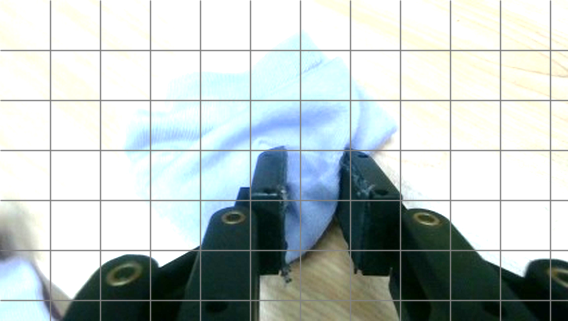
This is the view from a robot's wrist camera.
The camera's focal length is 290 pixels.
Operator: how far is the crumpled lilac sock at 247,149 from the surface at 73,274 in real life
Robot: The crumpled lilac sock at 247,149 lies at a distance from the surface at 73,274 of about 8.7 centimeters.
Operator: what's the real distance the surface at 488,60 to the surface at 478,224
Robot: The straight-line distance between the surface at 488,60 and the surface at 478,224 is 7.3 centimeters.
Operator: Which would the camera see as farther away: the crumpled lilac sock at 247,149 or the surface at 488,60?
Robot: Seen from the camera, of the crumpled lilac sock at 247,149 and the surface at 488,60 the further one is the surface at 488,60.
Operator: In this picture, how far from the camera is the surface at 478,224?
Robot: The distance between the camera and the surface at 478,224 comes out to 10.7 centimeters.
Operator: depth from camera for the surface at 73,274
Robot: The surface at 73,274 is at a depth of 11.3 centimeters.
